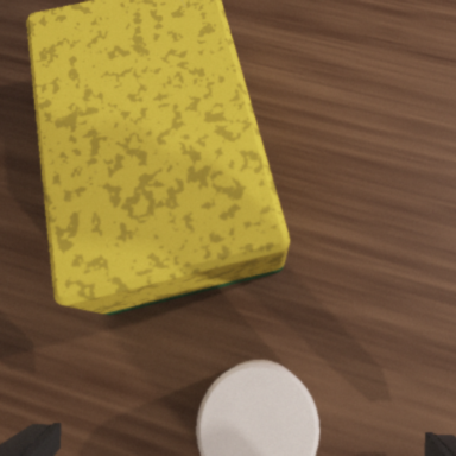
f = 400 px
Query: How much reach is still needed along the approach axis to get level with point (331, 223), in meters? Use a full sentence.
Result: The fingertips would draw even with point (331, 223) after a forward move of 0.034 meters.
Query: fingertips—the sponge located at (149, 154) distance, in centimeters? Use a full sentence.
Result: Measured from the fingertips, the sponge located at (149, 154) is 8.9 centimeters away.
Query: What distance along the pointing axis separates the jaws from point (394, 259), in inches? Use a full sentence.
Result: The gripper's remaining advance to be level with point (394, 259) is 1.1 inches.
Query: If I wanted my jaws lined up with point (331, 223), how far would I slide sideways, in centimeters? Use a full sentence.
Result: Centering the tool tip on point (331, 223) calls for a sideways translation of 3.3 centimeters right.
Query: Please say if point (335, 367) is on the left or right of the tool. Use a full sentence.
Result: The lateral correction needed for point (335, 367) is to the right.
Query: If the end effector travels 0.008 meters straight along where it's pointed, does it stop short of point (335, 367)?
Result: yes
